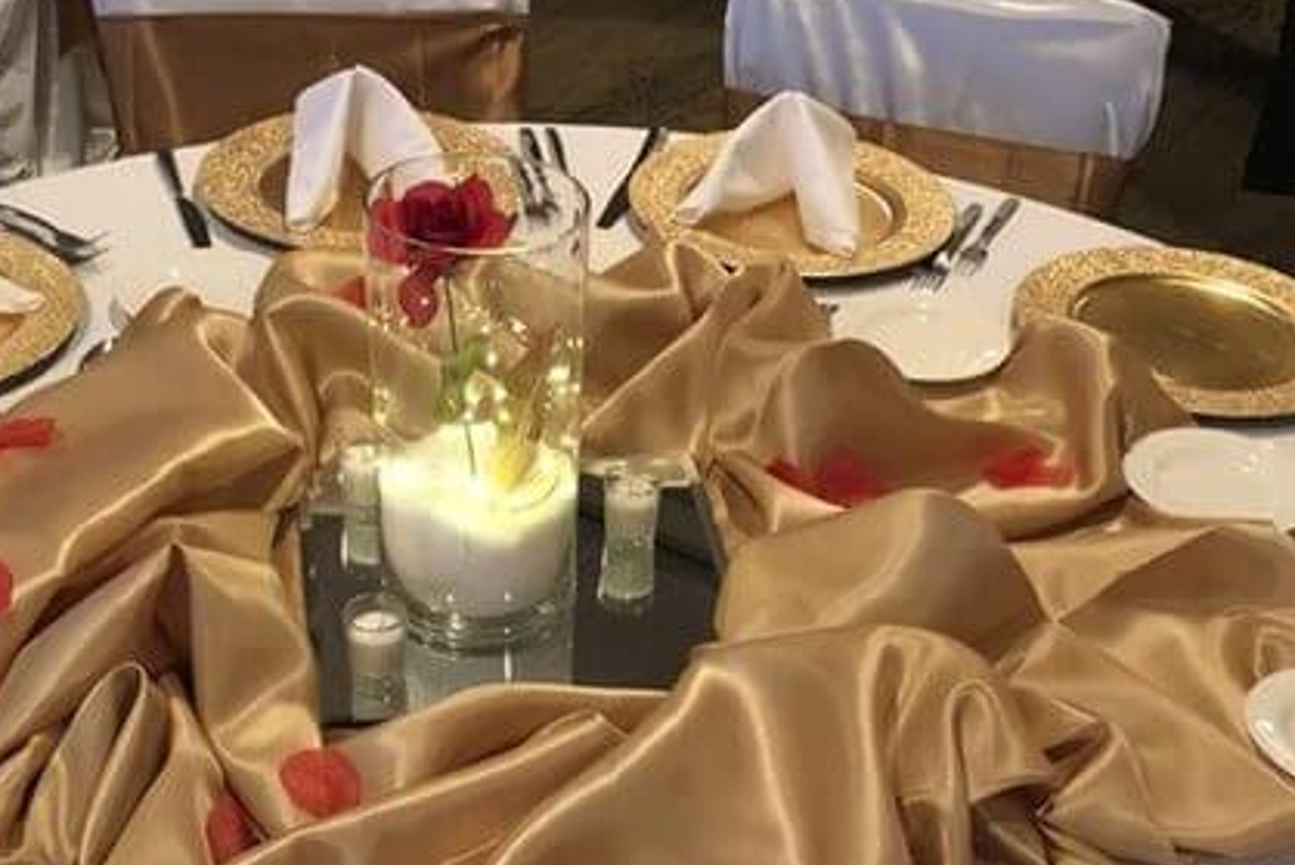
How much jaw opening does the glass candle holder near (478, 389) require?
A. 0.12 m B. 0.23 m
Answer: A. 0.12 m
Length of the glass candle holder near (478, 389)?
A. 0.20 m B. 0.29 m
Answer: B. 0.29 m
